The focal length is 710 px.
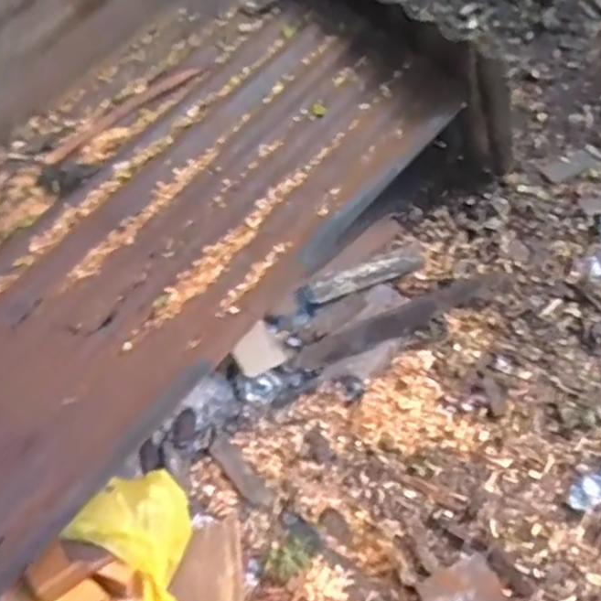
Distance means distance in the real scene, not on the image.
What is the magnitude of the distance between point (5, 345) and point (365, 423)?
0.711 m

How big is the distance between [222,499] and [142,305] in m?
0.464

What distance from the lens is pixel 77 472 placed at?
103.7 centimetres

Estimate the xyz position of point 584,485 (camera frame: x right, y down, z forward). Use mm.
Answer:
(533, 348, 1329)

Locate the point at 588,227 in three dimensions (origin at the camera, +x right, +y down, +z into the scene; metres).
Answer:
(0.640, -0.162, 1.582)

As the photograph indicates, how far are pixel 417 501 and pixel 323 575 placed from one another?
0.743 ft

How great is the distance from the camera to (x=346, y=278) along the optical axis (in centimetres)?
153.8

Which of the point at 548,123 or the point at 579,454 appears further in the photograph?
the point at 548,123

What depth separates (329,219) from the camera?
1211mm

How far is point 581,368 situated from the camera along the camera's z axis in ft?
4.709

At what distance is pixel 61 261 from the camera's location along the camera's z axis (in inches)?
44.79

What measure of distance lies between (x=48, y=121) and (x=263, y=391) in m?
0.659

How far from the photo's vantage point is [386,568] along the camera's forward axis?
1.297 metres

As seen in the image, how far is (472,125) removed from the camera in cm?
151.1

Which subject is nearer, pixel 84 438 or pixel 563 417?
pixel 84 438

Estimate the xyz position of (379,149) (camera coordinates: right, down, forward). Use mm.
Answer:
(140, -269, 1269)

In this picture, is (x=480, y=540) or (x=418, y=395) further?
(x=418, y=395)

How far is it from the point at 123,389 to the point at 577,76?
1.428 m

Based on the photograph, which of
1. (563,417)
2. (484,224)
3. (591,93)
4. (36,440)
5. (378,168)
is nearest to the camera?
(36,440)

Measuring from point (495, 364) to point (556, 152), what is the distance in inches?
23.23

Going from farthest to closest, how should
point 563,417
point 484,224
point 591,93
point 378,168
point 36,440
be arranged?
point 591,93 > point 484,224 > point 563,417 > point 378,168 > point 36,440

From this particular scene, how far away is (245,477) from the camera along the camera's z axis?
1.394 m

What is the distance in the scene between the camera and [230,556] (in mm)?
1279
